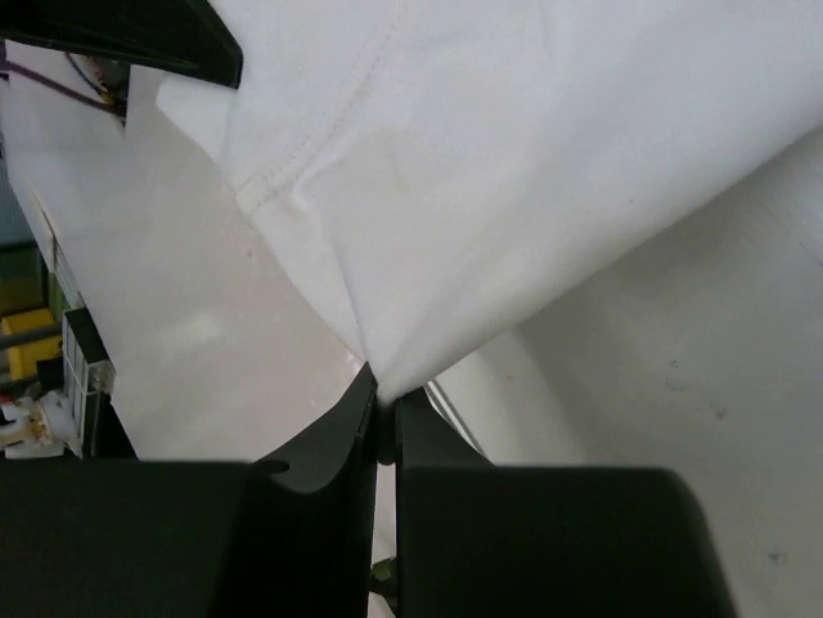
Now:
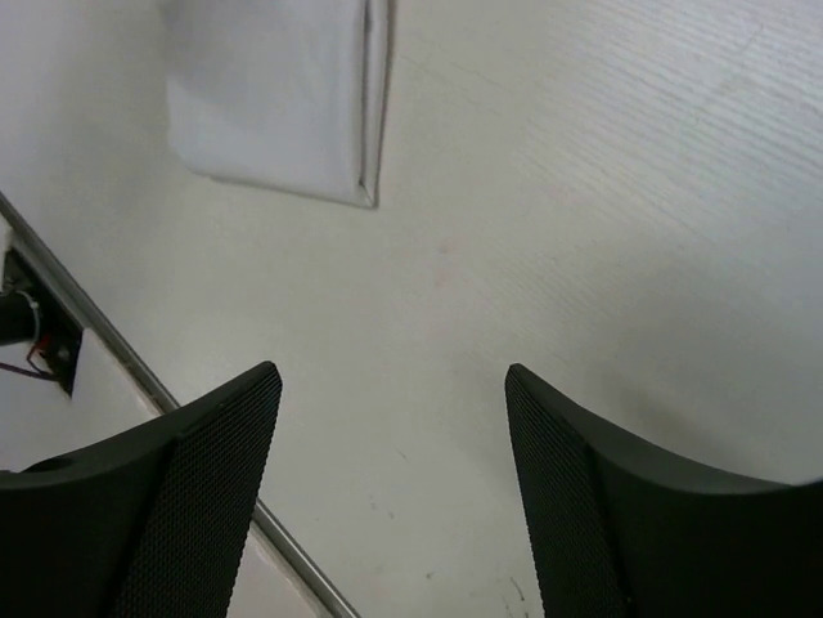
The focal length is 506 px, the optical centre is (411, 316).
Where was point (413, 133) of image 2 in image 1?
out of view
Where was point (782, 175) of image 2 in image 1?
out of view
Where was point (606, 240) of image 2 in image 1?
out of view
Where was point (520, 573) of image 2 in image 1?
out of view
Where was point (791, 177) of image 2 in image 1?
out of view
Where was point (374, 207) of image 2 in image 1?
out of view
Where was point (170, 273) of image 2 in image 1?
out of view
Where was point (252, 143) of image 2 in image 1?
out of view
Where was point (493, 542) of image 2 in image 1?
out of view
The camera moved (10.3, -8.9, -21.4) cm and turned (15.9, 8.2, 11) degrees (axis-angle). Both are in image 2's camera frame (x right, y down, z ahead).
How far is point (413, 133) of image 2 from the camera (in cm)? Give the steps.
Same point in image 1: out of view, so can't triangulate
Depth by eye ≈ 31.3 cm
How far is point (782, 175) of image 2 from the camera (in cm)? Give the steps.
Same point in image 1: out of view, so can't triangulate
Depth by eye ≈ 21.9 cm
